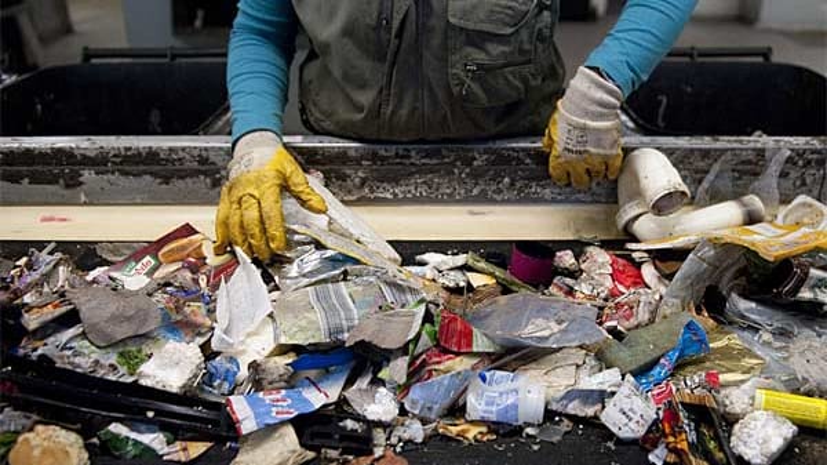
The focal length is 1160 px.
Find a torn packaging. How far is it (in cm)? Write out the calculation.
Position in the image: (338, 308)
Edge pixels: (277, 324), (416, 287)
Size in the image = √((416 - 277)² + (324 - 287)²) = 144 px
True size ≈ 22.5 cm
Depth = focal length · true size / size in the image = 1160 · 22.5 / 144 = 181.2 cm
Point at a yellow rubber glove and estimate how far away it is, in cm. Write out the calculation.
Position in the image: (261, 196)
Edge pixels: (246, 253), (276, 135)
Size in the image = √((276 - 246)² + (253 - 135)²) = 122 px
True size ≈ 21.4 cm
Depth = focal length · true size / size in the image = 1160 · 21.4 / 122 = 203.5 cm
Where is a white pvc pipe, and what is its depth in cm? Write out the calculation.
Position in the image: (666, 198)
Edge pixels: (618, 188), (762, 220)
Size in the image = √((762 - 618)² + (220 - 188)²) = 148 px
True size ≈ 26.7 cm
Depth = focal length · true size / size in the image = 1160 · 26.7 / 148 = 209.3 cm
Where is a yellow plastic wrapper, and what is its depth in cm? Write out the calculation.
Position in the image: (725, 359)
Edge pixels: (681, 364), (765, 362)
Size in the image = √((765 - 681)² + (364 - 362)²) = 84 px
True size ≈ 13.0 cm
Depth = focal length · true size / size in the image = 1160 · 13.0 / 84 = 179.5 cm
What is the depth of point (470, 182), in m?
2.263
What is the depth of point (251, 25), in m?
2.316
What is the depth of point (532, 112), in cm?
232.7
